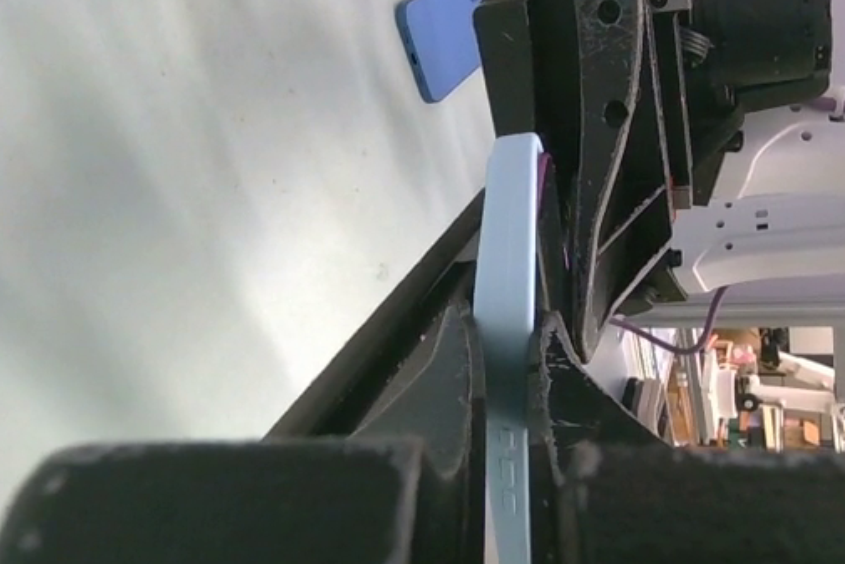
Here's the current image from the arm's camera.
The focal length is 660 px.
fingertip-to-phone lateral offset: 0.055 meters to the left.
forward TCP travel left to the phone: 0.334 meters.
